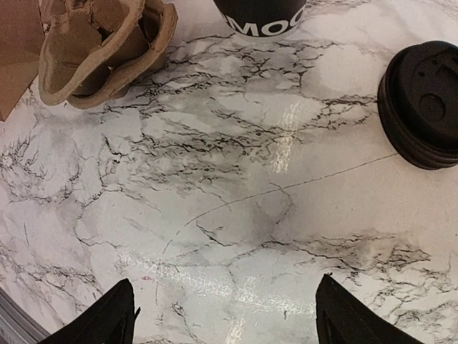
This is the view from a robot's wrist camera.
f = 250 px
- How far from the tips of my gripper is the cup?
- Approx. 15.7 cm
